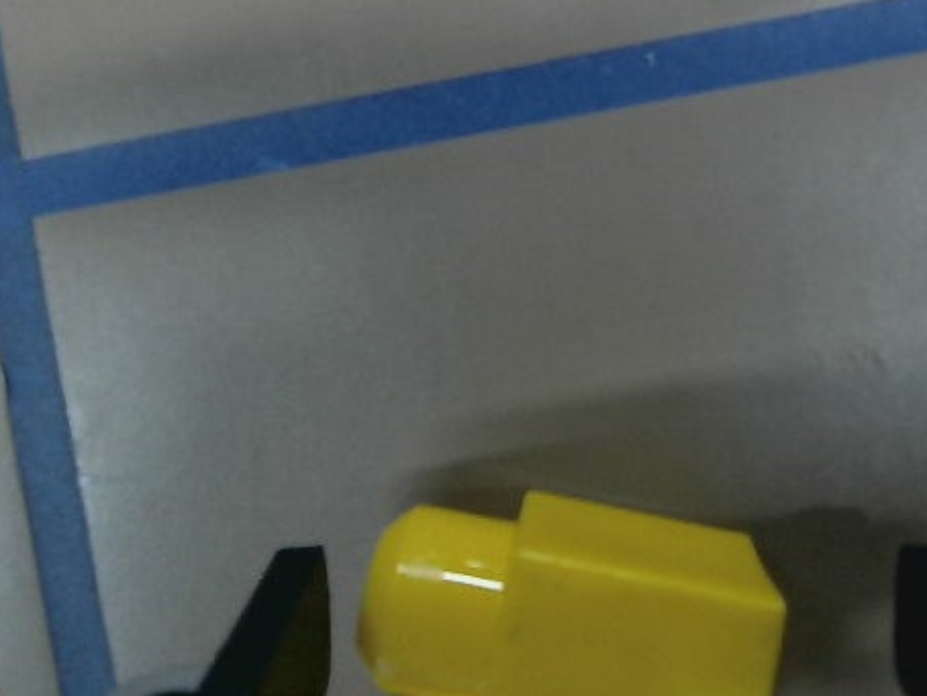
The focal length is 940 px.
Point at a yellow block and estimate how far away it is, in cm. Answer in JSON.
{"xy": [584, 607], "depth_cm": 12.7}
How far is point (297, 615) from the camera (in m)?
0.128
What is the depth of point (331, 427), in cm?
15.9
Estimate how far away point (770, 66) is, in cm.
15.6
